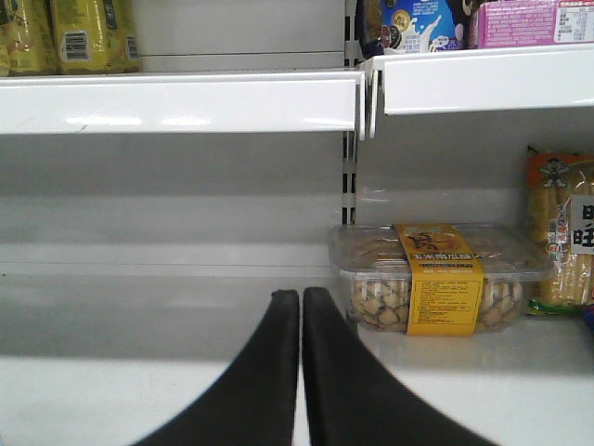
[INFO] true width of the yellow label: 0.072 m
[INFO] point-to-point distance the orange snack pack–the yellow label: 0.181 m
